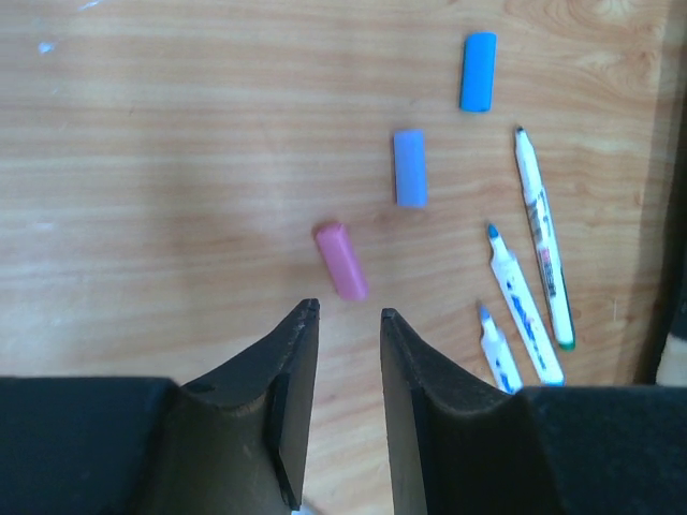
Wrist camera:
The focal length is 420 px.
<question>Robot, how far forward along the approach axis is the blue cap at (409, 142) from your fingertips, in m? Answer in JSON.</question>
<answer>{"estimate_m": 0.06}</answer>
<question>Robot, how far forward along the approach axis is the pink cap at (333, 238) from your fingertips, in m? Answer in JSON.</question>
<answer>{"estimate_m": 0.03}</answer>
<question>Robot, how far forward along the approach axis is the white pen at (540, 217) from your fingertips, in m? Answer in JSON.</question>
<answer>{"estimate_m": 0.07}</answer>
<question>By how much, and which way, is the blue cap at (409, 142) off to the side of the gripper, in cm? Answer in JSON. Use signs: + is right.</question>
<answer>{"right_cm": 2}</answer>
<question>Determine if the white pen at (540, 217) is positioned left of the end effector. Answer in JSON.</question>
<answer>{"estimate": false}</answer>
